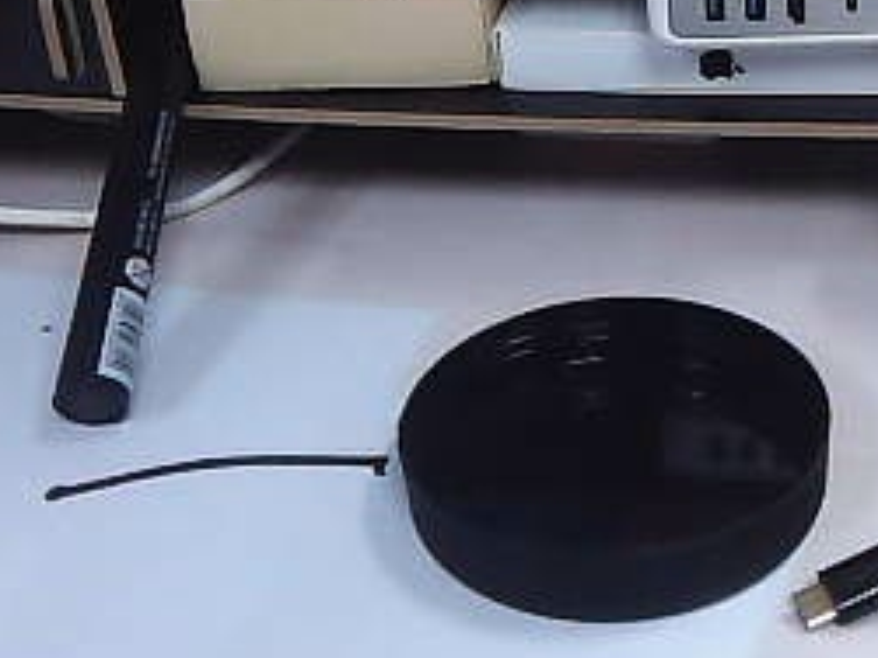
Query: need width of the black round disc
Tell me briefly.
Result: Around 96 mm across.
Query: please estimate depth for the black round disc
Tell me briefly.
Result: Roughly 371 mm.
